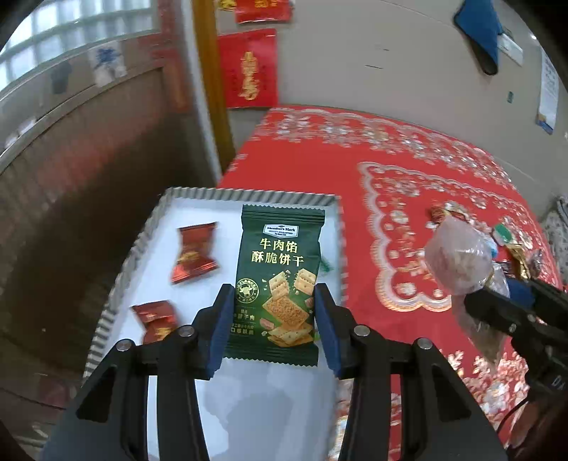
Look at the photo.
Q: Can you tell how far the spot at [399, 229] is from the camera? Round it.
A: 26cm.
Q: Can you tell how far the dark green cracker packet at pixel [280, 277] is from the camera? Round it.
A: 12cm.
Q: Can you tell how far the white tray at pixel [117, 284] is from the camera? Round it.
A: 18cm.
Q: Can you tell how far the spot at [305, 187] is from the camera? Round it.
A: 32cm.
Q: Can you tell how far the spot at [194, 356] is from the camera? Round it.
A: 7cm.
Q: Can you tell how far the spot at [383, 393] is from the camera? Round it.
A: 4cm.
